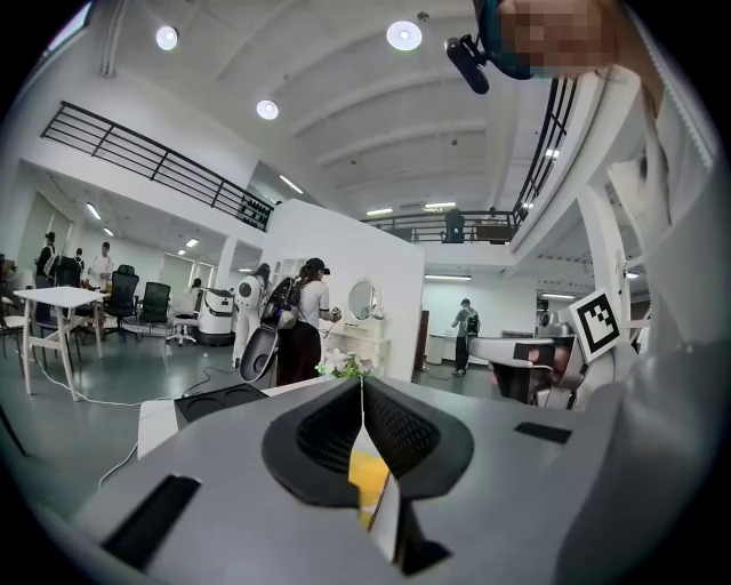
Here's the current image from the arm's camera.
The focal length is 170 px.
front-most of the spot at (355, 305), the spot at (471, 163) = the spot at (355, 305)
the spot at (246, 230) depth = 3.41 meters
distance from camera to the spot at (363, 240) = 2.67 meters
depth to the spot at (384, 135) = 3.84 meters
